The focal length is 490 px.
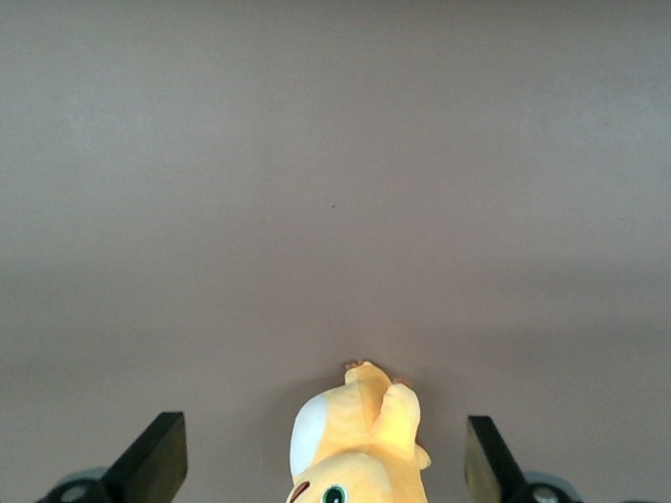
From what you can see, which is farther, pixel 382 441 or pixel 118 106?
pixel 118 106

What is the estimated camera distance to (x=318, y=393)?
21.29 inches

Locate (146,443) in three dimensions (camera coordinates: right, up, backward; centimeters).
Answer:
(-4.7, -4.8, -12.7)

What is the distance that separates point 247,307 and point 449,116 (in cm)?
29.8

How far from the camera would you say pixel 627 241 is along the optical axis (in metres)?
0.51

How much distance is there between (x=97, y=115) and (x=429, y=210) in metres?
0.36

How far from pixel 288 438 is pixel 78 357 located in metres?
0.25

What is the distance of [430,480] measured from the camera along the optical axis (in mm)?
577

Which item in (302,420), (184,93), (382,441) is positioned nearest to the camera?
(382,441)

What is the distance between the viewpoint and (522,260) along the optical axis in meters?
0.52

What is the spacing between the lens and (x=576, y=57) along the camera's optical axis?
1.601ft

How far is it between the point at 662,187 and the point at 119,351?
2.025 feet

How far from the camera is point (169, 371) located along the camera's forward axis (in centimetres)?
56.6

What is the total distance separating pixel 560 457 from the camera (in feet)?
1.81

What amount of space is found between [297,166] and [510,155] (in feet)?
0.74

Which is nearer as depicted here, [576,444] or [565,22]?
[565,22]

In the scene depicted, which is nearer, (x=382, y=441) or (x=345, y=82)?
(x=382, y=441)

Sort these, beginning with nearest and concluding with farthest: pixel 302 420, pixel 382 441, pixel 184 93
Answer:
pixel 382 441 < pixel 302 420 < pixel 184 93

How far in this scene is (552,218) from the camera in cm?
50.9

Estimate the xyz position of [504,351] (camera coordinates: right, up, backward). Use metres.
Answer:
(0.187, -0.111, -0.533)

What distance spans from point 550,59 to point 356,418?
1.335 feet

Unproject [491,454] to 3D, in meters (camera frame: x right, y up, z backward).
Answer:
(0.038, -0.049, -0.117)

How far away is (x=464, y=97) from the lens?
50.0cm
